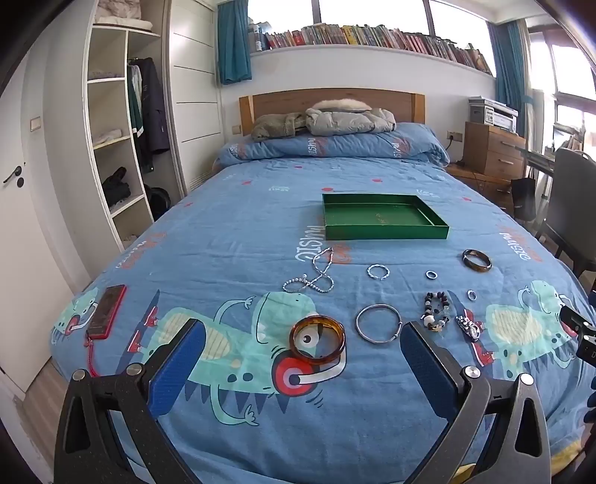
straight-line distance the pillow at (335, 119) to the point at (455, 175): 100.4 cm
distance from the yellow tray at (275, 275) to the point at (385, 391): no yellow tray visible
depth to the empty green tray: 47.7 cm
